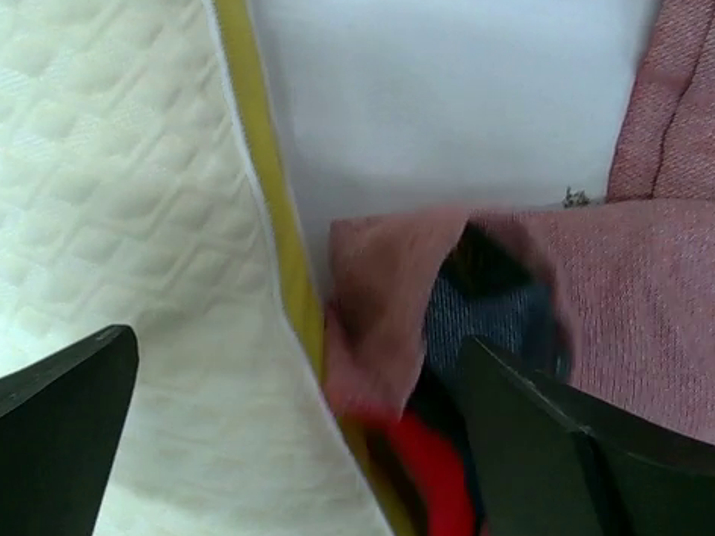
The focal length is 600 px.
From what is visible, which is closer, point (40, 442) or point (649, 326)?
point (40, 442)

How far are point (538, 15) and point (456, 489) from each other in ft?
0.580

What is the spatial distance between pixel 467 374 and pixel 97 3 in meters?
0.127

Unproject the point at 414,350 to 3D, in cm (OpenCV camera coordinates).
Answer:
(1.7, 2.5, 18.5)

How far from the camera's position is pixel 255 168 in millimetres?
168

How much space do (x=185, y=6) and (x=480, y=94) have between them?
0.126 meters

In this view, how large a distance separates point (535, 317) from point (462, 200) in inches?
2.47

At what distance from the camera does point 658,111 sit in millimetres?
238

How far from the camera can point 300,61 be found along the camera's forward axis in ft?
0.746

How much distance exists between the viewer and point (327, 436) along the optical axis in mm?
182

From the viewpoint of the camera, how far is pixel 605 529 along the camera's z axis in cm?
7.5

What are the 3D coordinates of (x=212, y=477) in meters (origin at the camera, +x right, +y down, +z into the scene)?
(-0.043, 0.063, 0.174)

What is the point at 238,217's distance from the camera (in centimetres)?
16.5

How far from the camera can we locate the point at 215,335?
0.546 ft

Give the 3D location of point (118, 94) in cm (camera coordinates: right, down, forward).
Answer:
(-6.1, -4.4, 14.8)

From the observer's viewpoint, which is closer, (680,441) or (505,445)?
(680,441)

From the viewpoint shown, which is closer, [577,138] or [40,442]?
[40,442]

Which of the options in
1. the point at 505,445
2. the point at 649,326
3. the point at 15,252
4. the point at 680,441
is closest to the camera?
the point at 680,441

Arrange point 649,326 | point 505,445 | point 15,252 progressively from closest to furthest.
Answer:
1. point 505,445
2. point 15,252
3. point 649,326

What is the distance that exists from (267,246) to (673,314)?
153 millimetres

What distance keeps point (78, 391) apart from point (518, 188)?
190 mm

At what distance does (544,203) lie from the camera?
0.824 feet

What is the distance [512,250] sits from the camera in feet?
0.684
